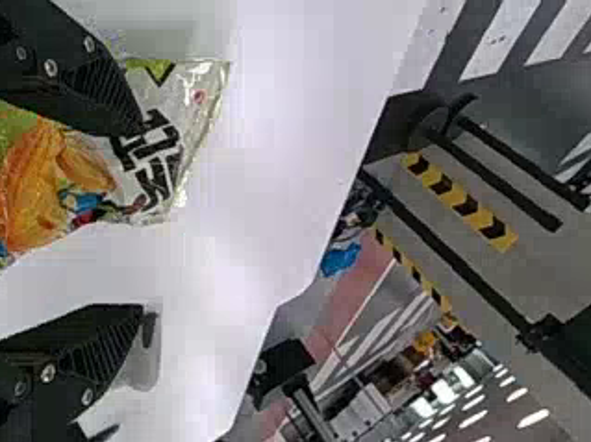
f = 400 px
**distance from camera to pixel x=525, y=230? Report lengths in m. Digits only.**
2.26

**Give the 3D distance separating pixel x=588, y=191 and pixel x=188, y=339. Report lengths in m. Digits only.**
9.18

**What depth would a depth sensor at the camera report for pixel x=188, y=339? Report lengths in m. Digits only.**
0.69

